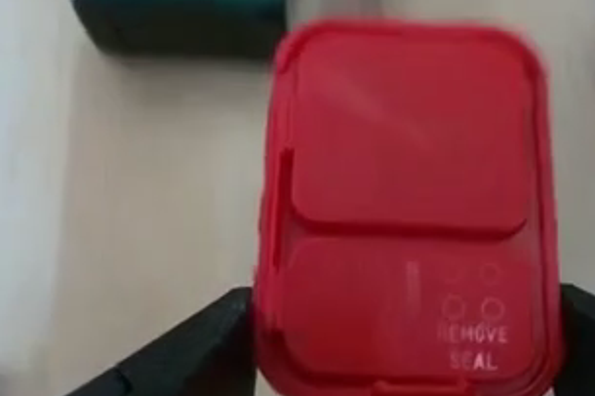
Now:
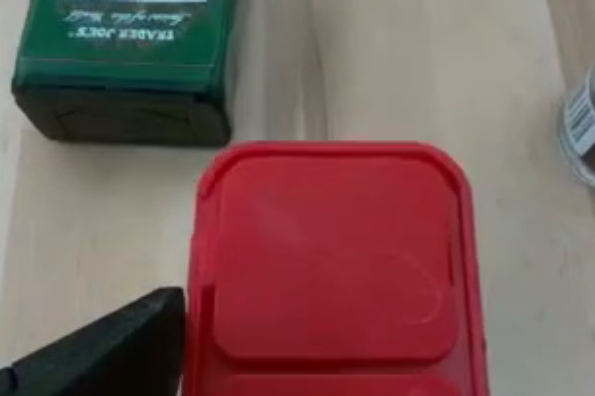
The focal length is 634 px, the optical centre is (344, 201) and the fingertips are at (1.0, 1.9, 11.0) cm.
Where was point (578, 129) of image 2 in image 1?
out of view
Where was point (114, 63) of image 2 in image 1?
out of view
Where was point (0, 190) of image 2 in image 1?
[58, 105]
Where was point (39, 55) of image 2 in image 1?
out of view
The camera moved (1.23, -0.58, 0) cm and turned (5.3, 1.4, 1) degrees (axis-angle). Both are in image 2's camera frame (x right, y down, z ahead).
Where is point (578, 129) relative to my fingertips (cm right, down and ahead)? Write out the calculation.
Same point in image 1: out of view, so can't triangulate
Estimated depth ≈ 18.8 cm
Right of the camera = (x - centre x) * depth / focal length = (578 - 344) * 18.8 / 634 = 6.9 cm
Down from the camera = (y - centre y) * depth / focal length = (129 - 201) * 18.8 / 634 = -2.1 cm
From the fingertips = (right, down, depth) - fingertips = (6.9, -2.1, 18.8) - (1.0, 1.9, 11.0) = (5.9, -4.0, 7.8) cm
Would closing now pinch that exact spot? no
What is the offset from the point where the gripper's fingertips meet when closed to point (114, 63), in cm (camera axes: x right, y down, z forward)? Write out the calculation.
Same point in image 1: out of view, so can't triangulate
Estimated depth ≈ 17.0 cm
Right of the camera = (x - centre x) * depth / focal length = (114 - 344) * 17.0 / 634 = -6.2 cm
Down from the camera = (y - centre y) * depth / focal length = (63 - 201) * 17.0 / 634 = -3.7 cm
From the fingertips = (right, down, depth) - fingertips = (-6.2, -3.7, 17.0) - (1.0, 1.9, 11.0) = (-7.2, -5.6, 6.0) cm
Would closing now pinch that exact spot? no
